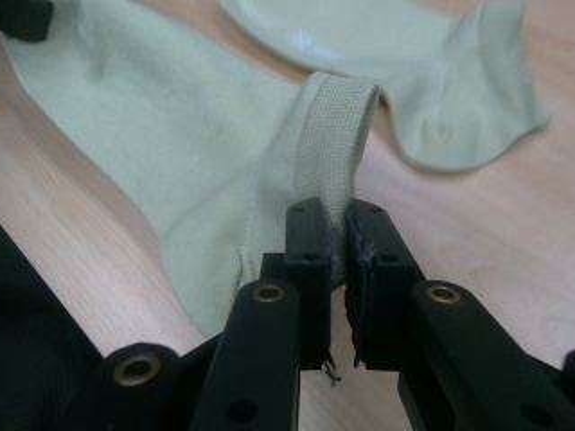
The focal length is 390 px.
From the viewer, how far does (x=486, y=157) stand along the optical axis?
179 millimetres

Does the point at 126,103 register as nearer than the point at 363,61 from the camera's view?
Yes

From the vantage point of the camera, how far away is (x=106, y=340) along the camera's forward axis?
164 millimetres

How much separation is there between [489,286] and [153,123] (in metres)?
0.16

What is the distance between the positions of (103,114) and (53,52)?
0.04m

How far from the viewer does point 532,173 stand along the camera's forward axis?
174 mm

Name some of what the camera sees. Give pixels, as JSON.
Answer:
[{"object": "ribbed cuff", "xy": [336, 126]}]

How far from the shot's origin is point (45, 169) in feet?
0.66

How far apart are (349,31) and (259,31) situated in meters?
0.05

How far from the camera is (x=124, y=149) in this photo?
0.587 ft

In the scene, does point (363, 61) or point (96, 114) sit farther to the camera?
point (363, 61)

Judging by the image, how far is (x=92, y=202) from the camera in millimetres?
190

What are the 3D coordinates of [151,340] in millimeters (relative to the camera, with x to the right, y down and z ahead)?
(-56, 52, 162)

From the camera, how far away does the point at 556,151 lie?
0.18 metres

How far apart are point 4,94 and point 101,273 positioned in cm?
13.4

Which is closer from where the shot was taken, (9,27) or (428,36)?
(9,27)

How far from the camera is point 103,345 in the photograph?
6.42 inches

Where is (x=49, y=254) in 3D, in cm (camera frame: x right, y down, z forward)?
(-11.0, 1.8, 18.2)
